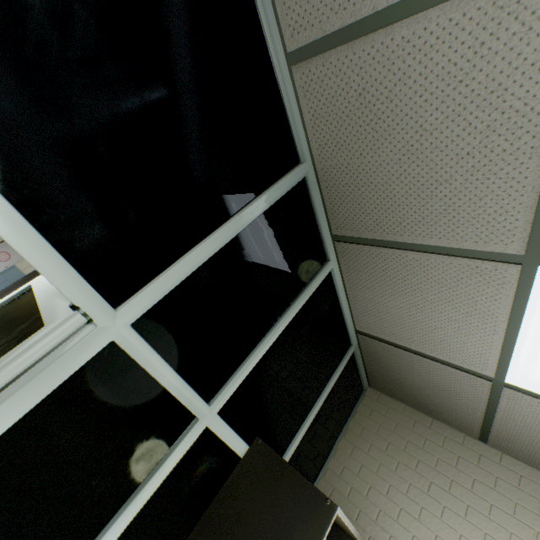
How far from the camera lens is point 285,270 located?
1606 millimetres

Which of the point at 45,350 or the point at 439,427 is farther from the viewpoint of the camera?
the point at 439,427

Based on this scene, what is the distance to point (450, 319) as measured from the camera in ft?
5.39

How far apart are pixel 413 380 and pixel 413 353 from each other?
1.30ft

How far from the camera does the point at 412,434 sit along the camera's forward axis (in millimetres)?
2500

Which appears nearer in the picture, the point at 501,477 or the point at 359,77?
the point at 359,77

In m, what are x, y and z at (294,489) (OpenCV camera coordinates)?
(0.12, 1.09, 1.34)

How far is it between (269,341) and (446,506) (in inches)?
79.7

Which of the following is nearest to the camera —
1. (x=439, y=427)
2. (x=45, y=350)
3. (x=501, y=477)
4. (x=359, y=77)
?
(x=45, y=350)

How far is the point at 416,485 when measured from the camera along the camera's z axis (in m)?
2.23

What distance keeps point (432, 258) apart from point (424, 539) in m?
2.14

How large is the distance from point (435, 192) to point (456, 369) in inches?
53.7

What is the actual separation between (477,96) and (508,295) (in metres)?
0.94

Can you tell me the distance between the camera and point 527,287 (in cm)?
125

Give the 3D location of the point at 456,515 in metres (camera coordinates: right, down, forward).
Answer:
(1.40, 1.84, 2.03)

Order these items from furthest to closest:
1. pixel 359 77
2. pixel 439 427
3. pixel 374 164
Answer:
1. pixel 439 427
2. pixel 374 164
3. pixel 359 77

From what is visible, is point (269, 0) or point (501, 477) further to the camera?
point (501, 477)

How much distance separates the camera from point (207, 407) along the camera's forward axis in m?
1.32

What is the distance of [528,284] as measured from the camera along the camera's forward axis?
4.08ft

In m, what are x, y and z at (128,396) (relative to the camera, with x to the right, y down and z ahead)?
(-0.55, 0.50, 1.05)

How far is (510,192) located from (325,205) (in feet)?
2.89

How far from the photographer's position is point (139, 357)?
103cm

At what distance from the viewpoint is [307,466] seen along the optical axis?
7.55 ft
